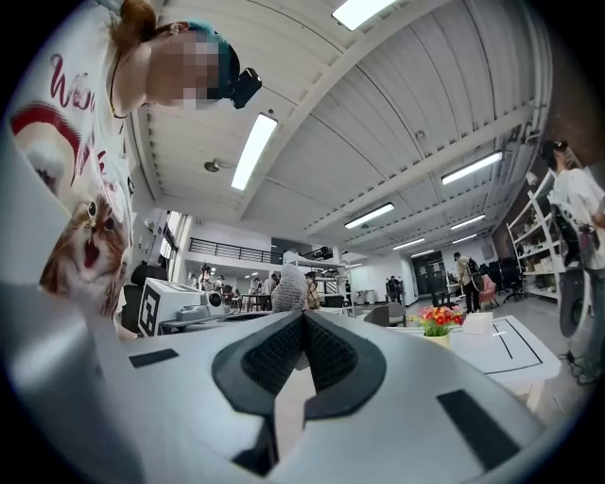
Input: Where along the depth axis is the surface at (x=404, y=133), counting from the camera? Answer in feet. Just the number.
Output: 4.8
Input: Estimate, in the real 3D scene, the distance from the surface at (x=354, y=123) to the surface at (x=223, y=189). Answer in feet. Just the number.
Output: 8.2
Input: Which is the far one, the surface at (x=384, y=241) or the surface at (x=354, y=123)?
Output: surface at (x=384, y=241)
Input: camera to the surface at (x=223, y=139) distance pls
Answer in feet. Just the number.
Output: 5.1
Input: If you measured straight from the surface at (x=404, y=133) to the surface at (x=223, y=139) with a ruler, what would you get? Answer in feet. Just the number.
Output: 8.2
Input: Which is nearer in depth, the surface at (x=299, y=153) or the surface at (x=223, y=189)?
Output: surface at (x=299, y=153)
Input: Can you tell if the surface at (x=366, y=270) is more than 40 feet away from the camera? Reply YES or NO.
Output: NO
